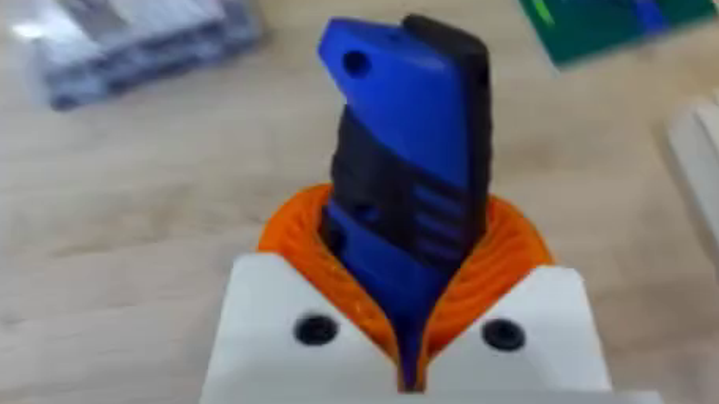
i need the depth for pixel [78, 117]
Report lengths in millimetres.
537 mm
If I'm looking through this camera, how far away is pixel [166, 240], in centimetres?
48.2 cm
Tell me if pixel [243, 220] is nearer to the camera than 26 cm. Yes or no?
No
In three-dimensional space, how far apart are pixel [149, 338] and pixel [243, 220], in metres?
0.114 m
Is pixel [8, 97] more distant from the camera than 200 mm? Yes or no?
Yes
